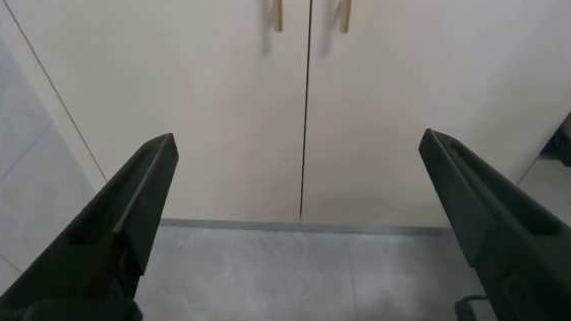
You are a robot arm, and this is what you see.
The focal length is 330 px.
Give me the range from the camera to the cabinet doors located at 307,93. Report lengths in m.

around 0.553 metres

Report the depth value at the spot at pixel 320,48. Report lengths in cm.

around 49.7 centimetres

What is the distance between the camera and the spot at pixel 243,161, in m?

around 0.663 metres

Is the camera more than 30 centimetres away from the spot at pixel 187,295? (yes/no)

yes

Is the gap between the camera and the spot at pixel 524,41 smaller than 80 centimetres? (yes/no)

yes

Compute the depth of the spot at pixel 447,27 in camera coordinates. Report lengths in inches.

around 18.6 inches

